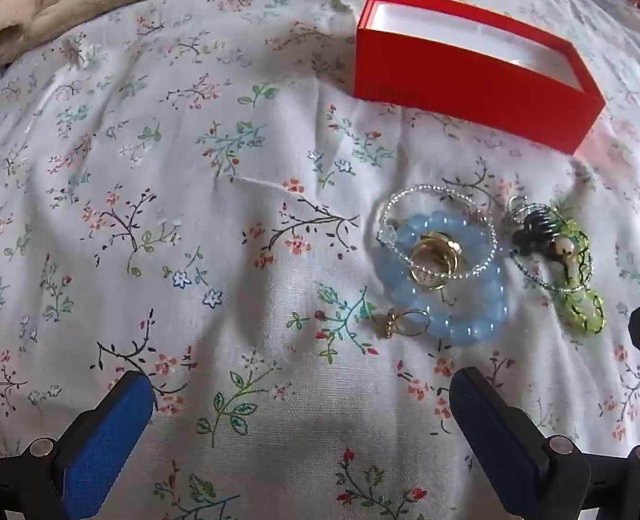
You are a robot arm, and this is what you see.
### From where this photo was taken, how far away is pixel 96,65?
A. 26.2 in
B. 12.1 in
B

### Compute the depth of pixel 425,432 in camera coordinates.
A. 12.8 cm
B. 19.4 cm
A

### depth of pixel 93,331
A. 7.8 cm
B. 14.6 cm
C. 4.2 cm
B

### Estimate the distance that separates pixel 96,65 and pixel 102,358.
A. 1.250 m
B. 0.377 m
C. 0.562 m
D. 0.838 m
B

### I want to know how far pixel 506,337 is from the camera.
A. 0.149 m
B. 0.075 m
A

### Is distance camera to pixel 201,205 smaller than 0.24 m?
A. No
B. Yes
B

